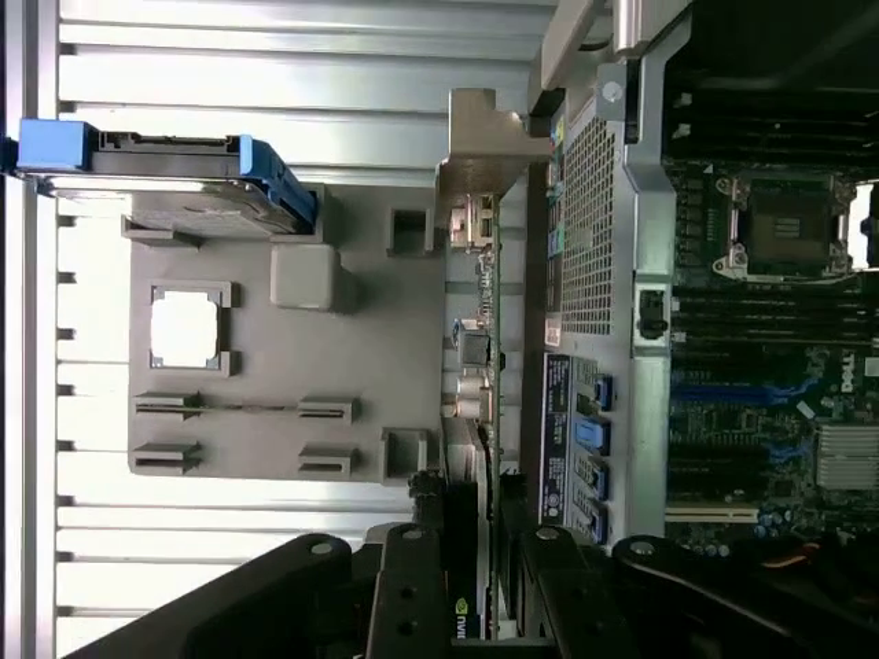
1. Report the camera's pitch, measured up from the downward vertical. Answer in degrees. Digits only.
0
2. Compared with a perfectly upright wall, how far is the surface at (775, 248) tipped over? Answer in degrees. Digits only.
87
